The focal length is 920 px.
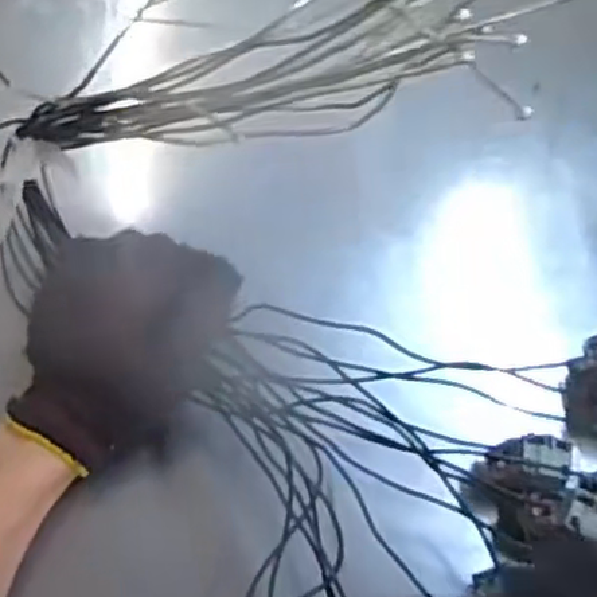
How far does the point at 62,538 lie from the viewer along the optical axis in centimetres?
52.2

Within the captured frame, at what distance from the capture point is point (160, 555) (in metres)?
0.525

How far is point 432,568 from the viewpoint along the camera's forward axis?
0.522 m

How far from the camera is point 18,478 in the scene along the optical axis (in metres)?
0.466

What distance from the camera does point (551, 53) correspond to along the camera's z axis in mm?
708

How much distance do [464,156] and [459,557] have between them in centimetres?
33.0

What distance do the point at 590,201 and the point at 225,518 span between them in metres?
0.350

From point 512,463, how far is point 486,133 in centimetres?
30.3

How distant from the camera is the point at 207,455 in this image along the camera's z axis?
1.764ft

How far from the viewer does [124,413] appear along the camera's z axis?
1.770ft

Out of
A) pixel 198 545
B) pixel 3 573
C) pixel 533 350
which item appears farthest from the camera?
pixel 533 350

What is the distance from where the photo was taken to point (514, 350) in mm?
708

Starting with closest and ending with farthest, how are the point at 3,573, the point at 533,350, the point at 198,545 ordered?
the point at 3,573 → the point at 198,545 → the point at 533,350

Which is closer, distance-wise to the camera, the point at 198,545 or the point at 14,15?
the point at 198,545

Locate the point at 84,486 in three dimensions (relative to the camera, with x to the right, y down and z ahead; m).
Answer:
(-0.128, 0.112, 0.533)

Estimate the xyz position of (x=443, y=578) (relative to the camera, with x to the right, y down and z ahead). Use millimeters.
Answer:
(82, 160, 520)

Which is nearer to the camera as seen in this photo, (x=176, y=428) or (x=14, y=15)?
(x=176, y=428)

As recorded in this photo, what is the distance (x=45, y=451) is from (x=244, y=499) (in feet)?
0.400

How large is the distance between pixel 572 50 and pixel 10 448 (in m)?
0.486

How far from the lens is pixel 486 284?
726 millimetres

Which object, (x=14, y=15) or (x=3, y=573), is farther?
(x=14, y=15)

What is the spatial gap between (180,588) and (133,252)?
0.648ft

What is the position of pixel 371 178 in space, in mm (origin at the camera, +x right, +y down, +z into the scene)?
(56, -93, 753)
